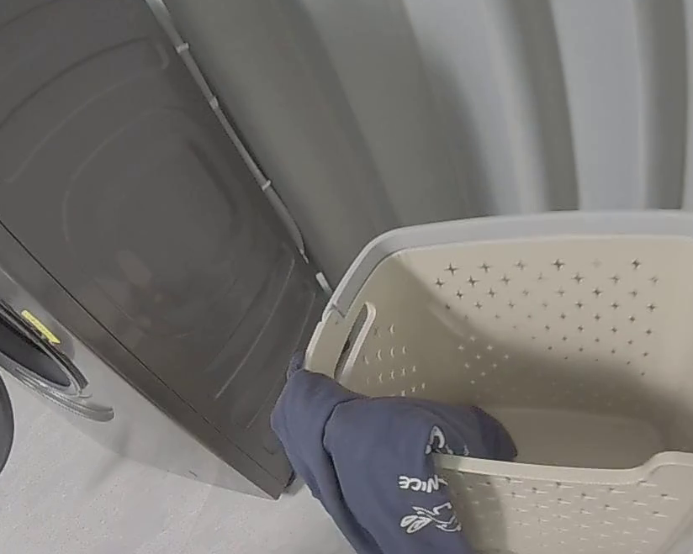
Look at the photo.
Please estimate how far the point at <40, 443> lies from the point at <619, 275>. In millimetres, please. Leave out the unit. 1568
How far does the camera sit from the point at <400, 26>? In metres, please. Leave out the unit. 0.660
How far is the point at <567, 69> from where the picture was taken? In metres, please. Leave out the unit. 0.610
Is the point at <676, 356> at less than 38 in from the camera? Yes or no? Yes
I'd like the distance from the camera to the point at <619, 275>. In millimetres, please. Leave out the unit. 417
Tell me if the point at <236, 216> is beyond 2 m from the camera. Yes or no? No
